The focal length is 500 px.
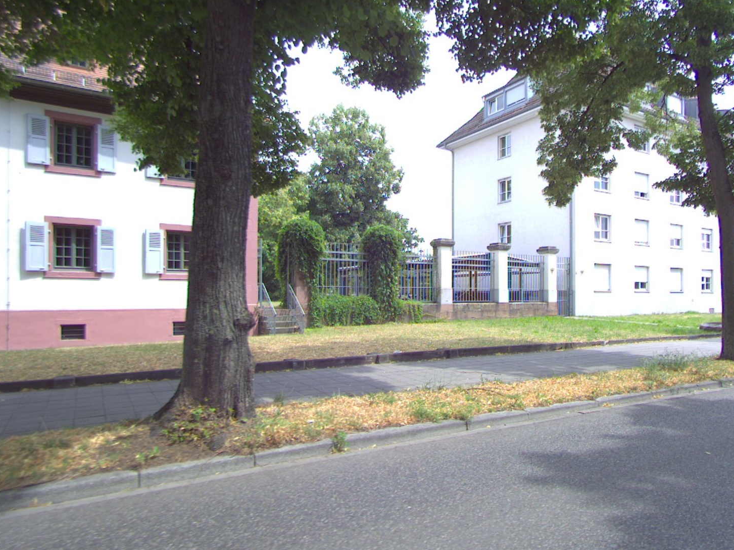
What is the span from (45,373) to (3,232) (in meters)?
9.52

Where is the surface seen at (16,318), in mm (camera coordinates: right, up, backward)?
(-9920, -1194, -14545)

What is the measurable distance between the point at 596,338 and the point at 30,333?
16.0 meters

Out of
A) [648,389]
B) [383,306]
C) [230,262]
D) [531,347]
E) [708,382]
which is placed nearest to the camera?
[230,262]

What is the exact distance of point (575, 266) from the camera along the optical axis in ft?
86.8

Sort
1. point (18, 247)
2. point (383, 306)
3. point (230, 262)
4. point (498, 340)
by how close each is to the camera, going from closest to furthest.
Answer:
point (230, 262), point (498, 340), point (18, 247), point (383, 306)

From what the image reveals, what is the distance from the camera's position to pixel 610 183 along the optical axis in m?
28.1

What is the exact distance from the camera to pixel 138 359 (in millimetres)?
9309

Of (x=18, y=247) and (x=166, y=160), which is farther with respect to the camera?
(x=18, y=247)

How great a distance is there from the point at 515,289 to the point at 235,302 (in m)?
22.6

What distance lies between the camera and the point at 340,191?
38305mm

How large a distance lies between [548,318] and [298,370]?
16.1 meters

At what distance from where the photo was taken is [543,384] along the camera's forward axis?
701cm

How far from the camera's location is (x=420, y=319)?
20629mm

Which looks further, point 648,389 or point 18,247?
point 18,247

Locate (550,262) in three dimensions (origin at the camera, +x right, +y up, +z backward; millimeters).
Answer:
(9580, 644, -25457)

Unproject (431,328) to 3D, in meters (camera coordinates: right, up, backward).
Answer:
(2.19, -1.73, -16.68)

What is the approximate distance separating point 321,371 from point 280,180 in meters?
4.54

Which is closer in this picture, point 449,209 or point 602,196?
point 602,196

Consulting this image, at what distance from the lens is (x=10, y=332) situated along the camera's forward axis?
14435 millimetres

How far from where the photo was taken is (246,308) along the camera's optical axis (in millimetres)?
4983

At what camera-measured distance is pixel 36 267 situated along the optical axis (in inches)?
586

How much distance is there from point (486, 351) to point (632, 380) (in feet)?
12.4
